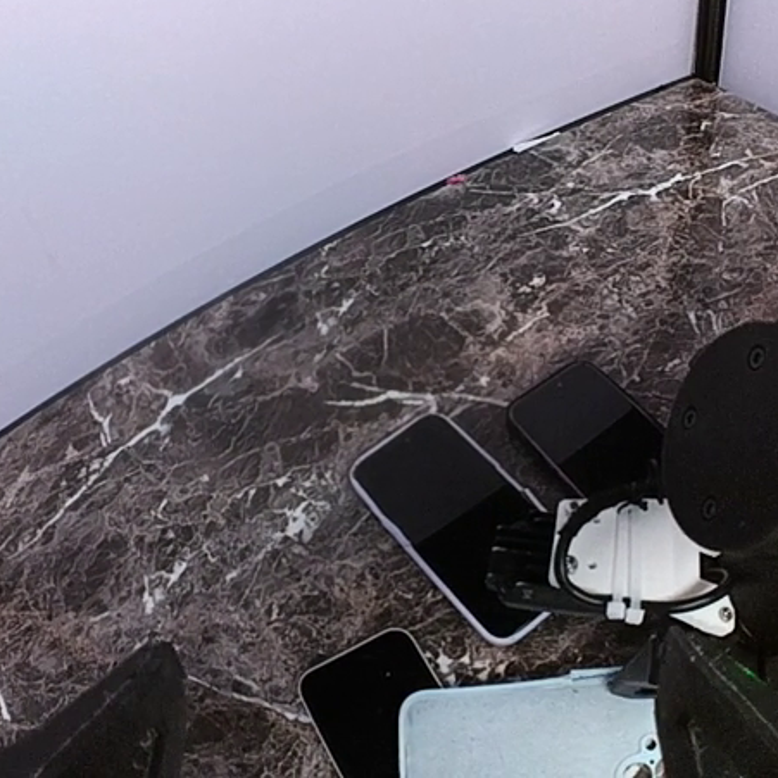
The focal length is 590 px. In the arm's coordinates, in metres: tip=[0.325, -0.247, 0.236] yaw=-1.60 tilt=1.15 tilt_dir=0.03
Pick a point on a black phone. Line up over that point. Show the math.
Black phone: at (582, 423)
Where the gripper would land: (482, 755)
Error right in the picture ≈ 0.075 m
Error up in the picture ≈ 0.194 m
Picture right, in the arm's axes = (cos(yaw), sin(yaw)) = (cos(-1.60), sin(-1.60)) = (-0.029, -1.000)
Picture up, in the arm's axes = (-sin(yaw), cos(yaw)) = (1.000, -0.029)
Move = error right × picture right + error up × picture up = 0.075 × (-0.029, -1.000) + 0.194 × (1.000, -0.029) = (0.192, -0.081) m
Target = tip + move = (0.325, -0.247) + (0.192, -0.081) = (0.517, -0.328) m
Length of the move = √(0.192² + (-0.081)²) = 0.208 m
Already lined up (within 0.02 m)? 0.208 ≥ 0.02, so no
